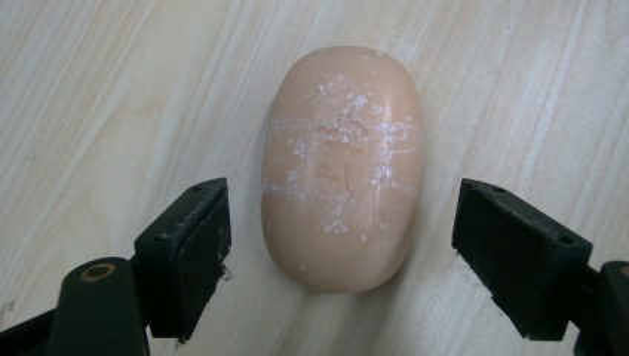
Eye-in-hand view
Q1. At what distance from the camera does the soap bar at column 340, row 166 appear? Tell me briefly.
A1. 110 millimetres from the camera.

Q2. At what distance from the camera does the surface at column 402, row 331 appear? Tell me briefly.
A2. 128 millimetres from the camera.

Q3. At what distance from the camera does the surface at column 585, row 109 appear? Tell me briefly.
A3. 129 millimetres from the camera.

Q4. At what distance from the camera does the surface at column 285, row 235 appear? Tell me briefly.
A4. 111 millimetres from the camera.

